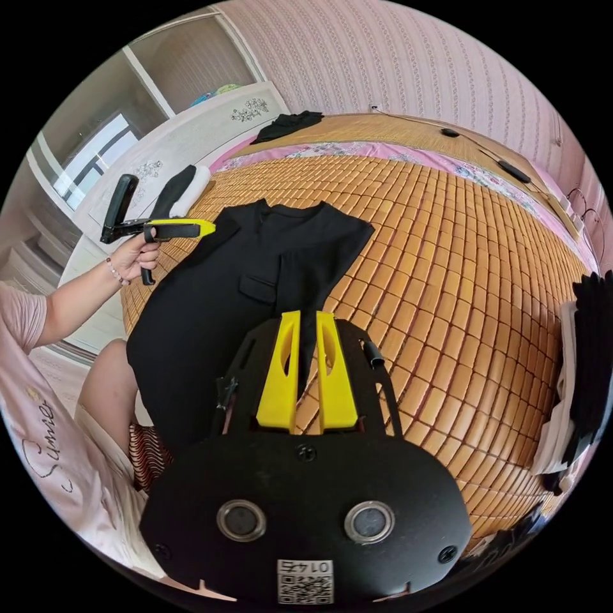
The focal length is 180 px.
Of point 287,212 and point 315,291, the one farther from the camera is point 287,212.
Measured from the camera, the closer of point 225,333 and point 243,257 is point 225,333.
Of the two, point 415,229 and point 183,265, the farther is point 183,265.
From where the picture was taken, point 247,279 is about 25.9 cm away.
